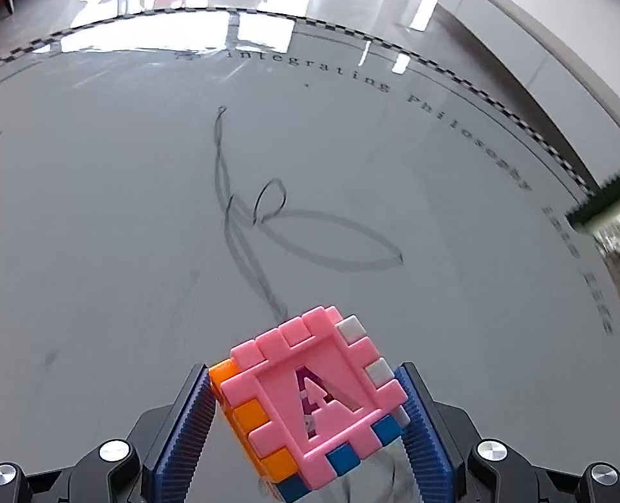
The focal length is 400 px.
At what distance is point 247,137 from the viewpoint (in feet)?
0.907

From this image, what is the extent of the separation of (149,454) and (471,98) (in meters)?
0.476

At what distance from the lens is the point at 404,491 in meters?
0.162

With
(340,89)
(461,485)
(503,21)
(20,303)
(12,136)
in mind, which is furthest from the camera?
(503,21)

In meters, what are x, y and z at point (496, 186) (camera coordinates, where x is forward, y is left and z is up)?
(0.324, -0.164, 0.060)

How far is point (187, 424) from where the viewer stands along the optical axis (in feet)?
0.254

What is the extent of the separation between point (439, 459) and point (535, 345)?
0.696 ft

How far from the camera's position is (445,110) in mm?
380

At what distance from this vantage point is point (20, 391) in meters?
0.143

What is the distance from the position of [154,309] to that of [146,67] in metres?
0.237

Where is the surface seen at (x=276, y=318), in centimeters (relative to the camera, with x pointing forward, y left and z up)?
(20.1, 1.7, -3.4)

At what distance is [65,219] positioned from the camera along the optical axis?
0.202m

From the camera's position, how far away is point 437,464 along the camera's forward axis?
6.6 centimetres

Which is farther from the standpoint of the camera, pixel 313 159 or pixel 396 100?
pixel 396 100

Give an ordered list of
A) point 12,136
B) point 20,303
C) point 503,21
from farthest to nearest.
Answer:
point 503,21 > point 12,136 > point 20,303

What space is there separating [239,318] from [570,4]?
1.938 m

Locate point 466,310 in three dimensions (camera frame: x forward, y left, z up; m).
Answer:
(0.234, -0.098, -0.035)

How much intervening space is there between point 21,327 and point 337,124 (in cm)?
26.6

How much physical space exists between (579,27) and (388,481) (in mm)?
1861

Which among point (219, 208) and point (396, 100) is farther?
point (396, 100)

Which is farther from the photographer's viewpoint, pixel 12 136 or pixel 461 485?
pixel 12 136

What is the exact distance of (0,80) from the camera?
0.264m

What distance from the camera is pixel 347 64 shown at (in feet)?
1.264
